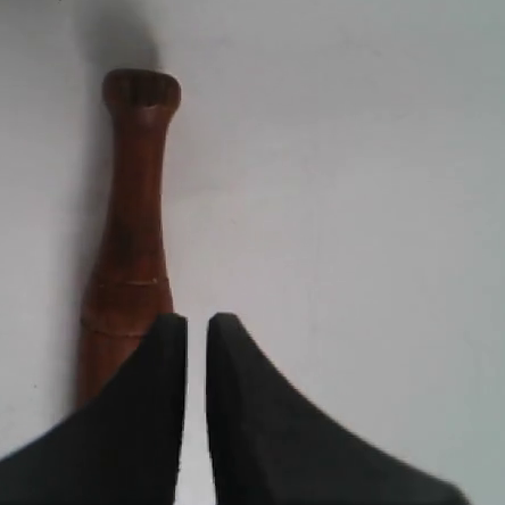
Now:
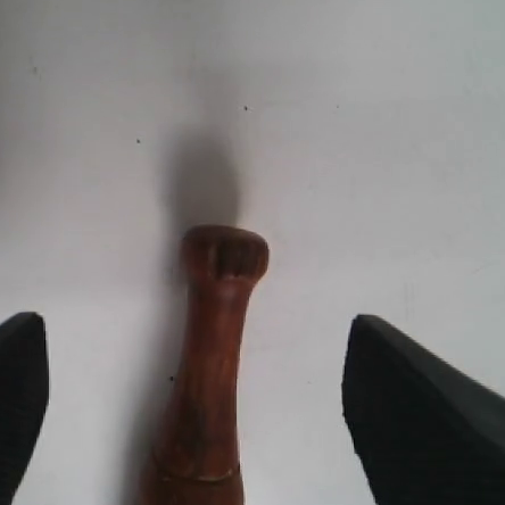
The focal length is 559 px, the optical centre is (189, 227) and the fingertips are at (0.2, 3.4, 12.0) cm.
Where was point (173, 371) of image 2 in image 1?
[104, 205]
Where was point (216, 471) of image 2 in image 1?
[143, 277]
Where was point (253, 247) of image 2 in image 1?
[163, 80]
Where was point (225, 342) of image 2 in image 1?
[147, 165]
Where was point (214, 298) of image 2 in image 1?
[133, 125]
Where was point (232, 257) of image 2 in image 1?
[143, 87]
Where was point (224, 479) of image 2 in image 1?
[151, 284]
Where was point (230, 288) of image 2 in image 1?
[147, 115]
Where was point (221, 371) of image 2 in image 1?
[144, 190]
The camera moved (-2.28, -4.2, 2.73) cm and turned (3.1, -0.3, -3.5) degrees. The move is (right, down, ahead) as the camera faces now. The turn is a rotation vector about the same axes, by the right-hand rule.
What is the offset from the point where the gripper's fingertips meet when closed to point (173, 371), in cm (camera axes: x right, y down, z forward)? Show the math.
In image 1: (104, 205)
Lens distortion: small
With the camera's turn undone = (104, 205) rotated by (-3.1, 0.3, 3.5) degrees = (108, 230)
Parallax in y = 230 - 371 = -141 px
Pixels from centre = 230 - 227 = 3 px
Depth = (focal length * move down - pixels from centre * move ahead) / parallax = (559 * (-4.2) - 3 * 2.73) / (-141) = (-2347.8 - 8.19) / (-141) = -2355.99 / (-141) = 16.7 cm
Right of the camera = (x - centre x) * depth / focal length = (173 - 189) * 16.7 / 559 = -0.5 cm
Down from the camera = (y - centre y) * depth / focal length = (371 - 227) * 16.7 / 559 = 4.3 cm
Offset = (right, down, depth) - fingertips = (-0.5, 4.3, 16.7) - (0.2, 3.4, 12.0) = (-0.7, 0.9, 4.7) cm
Would closing now pinch that exact spot? no
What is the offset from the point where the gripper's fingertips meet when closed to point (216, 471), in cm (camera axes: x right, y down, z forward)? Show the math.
In image 1: (143, 277)
Lens distortion: small
With the camera's turn undone = (143, 277) rotated by (-3.1, 0.3, 3.5) degrees = (142, 305)
Parallax in y = 305 - 471 = -166 px
Pixels from centre = 305 - 227 = 78 px
Depth = (focal length * move down - pixels from centre * move ahead) / parallax = (559 * (-4.2) - 78 * 2.73) / (-166) = (-2347.8 - 212.94) / (-166) = -2560.74 / (-166) = 15.4 cm
Right of the camera = (x - centre x) * depth / focal length = (216 - 189) * 15.4 / 559 = 0.7 cm
Down from the camera = (y - centre y) * depth / focal length = (471 - 227) * 15.4 / 559 = 6.7 cm
Offset = (right, down, depth) - fingertips = (0.7, 6.7, 15.4) - (0.2, 3.4, 12.0) = (0.5, 3.3, 3.4) cm
Would closing now pinch that exact spot? no
